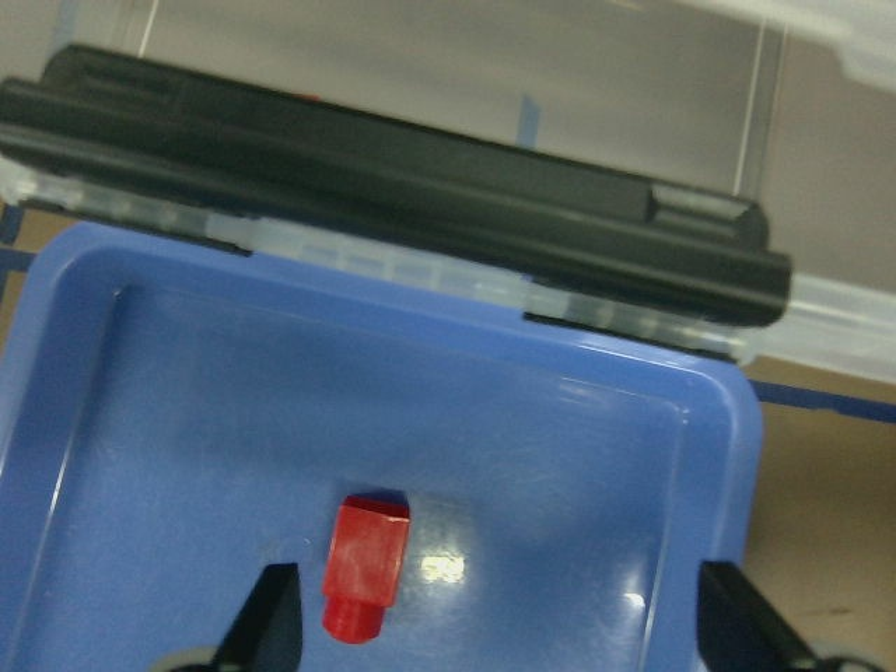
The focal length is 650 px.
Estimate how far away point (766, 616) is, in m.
0.120
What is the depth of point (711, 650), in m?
0.137
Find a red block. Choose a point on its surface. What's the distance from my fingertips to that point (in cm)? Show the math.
Where the fingertips would meet: pixel (501, 571), depth ≈ 16.0 cm
Red block: pixel (371, 531), depth ≈ 27.8 cm
Ahead = object depth - fingertip depth = 27.8 - 16.0 = 11.8 cm
Right of the fingertips ≈ -4.7 cm
Down from the fingertips ≈ 2.6 cm
Straight-line distance = √(ahead² + right² + down²) = √(11.8² + (-4.7)² + 2.6²) = 13.0 cm
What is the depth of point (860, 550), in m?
0.320
